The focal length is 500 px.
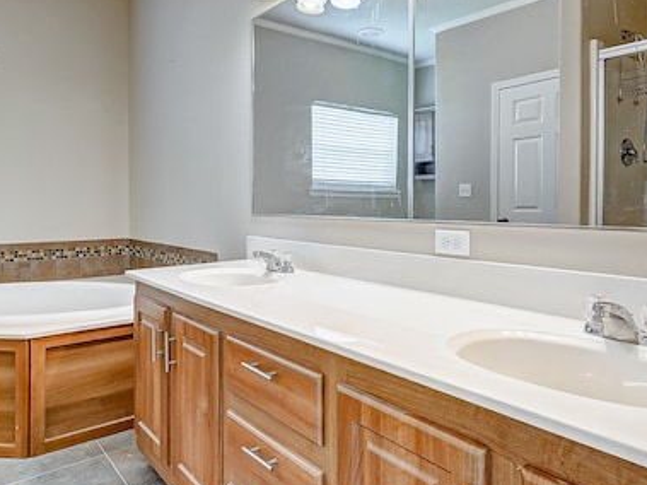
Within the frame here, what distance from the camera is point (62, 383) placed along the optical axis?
2289 millimetres

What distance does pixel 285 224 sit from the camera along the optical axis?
2.26 meters

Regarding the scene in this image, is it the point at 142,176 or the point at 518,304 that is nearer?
the point at 518,304

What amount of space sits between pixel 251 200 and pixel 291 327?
1.39 metres

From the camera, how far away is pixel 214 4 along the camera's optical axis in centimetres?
269

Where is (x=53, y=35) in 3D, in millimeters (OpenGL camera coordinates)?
(-1938, 1495, -3476)

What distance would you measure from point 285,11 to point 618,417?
210 cm

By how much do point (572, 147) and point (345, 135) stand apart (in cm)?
97

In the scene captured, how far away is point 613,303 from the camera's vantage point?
1042 millimetres

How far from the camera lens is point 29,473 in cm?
210

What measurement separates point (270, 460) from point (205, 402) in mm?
352

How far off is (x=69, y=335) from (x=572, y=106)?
7.23 ft

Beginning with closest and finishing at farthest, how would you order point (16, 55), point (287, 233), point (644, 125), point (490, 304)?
point (644, 125) → point (490, 304) → point (287, 233) → point (16, 55)

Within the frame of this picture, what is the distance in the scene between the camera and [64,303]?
336 cm

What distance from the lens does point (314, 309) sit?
1319 mm

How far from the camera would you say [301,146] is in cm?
226

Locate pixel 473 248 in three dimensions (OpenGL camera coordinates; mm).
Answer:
(453, -15, -1506)

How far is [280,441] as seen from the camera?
4.01 ft

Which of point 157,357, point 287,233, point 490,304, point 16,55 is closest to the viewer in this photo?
point 490,304

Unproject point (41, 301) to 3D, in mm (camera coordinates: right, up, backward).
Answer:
(-1873, -384, -3310)

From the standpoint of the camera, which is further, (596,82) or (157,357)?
(157,357)

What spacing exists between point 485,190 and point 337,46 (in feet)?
3.19
